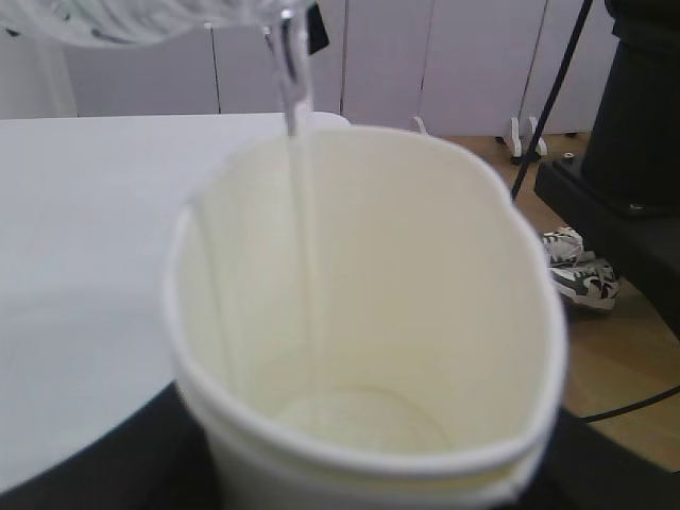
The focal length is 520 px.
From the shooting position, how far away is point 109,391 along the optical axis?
0.772ft

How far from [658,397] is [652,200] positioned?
102.0cm

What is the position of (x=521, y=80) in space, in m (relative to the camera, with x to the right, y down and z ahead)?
(0.707, -0.614, 2.052)

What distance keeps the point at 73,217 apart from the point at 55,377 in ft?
0.461

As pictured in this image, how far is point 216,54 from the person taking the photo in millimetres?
1535

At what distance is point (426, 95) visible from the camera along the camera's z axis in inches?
76.76

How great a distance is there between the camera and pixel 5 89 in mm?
1118

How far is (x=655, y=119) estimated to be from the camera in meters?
0.290

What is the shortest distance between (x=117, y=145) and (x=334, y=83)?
1.416 metres

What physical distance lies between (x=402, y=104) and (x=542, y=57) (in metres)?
0.589

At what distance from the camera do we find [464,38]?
73.79 inches

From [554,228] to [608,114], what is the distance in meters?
1.466

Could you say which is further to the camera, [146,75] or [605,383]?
[146,75]

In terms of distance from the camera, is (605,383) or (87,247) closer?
(87,247)

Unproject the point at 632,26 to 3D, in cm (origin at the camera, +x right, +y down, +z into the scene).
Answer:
(15.5, -11.2, 27.9)

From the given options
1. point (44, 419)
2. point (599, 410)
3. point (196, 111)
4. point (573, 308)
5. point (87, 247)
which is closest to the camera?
point (44, 419)

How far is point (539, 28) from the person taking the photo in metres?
1.950

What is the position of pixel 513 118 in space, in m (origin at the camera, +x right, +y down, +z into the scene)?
(0.706, -0.485, 2.136)

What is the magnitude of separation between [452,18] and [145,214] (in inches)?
67.51

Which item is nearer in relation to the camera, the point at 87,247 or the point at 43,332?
the point at 43,332

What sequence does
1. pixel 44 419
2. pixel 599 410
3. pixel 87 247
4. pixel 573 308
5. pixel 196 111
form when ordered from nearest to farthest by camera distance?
1. pixel 44 419
2. pixel 87 247
3. pixel 599 410
4. pixel 573 308
5. pixel 196 111

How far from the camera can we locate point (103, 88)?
1.492 m

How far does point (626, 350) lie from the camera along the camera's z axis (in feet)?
4.072
